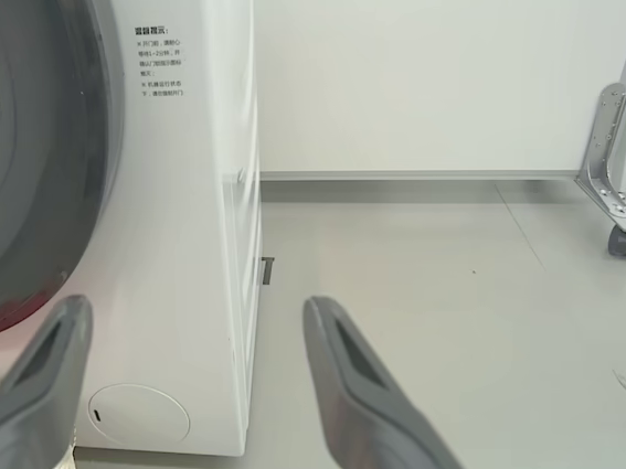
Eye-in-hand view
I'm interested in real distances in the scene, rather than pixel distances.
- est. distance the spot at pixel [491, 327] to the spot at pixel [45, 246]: 64.2 centimeters
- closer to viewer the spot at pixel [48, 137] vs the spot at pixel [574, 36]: The spot at pixel [48, 137]
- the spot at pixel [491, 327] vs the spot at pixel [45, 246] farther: The spot at pixel [491, 327]
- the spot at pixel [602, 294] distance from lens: 89.8 centimeters
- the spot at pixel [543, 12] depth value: 97.5 centimeters
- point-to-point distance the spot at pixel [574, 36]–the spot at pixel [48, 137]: 89.4 centimeters
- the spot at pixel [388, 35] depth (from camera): 97.8 centimeters
